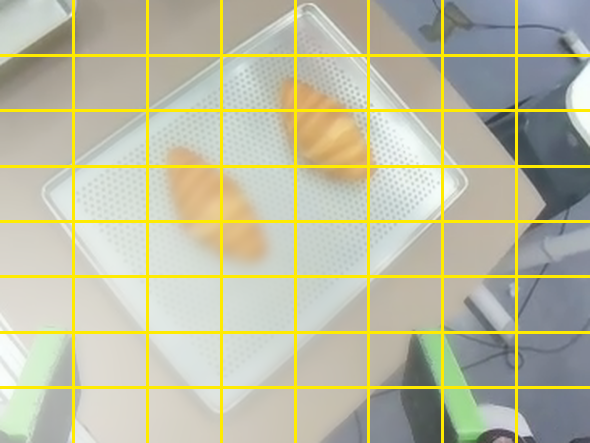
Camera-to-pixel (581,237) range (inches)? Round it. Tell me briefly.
Somewhere near 44 in.
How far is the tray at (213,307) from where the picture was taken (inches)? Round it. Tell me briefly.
Around 24 in.
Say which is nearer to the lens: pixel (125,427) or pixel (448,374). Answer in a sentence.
That would be pixel (448,374).
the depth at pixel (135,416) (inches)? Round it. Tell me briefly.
23 in or so.
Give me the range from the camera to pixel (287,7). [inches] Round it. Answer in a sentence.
It's 28 in away.
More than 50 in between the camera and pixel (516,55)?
Yes
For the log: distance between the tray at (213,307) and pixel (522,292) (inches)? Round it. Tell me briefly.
About 54 in.
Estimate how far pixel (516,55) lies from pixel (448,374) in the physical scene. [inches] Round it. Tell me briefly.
approx 80 in
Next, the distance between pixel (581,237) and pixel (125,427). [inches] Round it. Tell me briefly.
Roughly 38 in in a straight line.
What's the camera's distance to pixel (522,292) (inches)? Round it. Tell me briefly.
68 in.
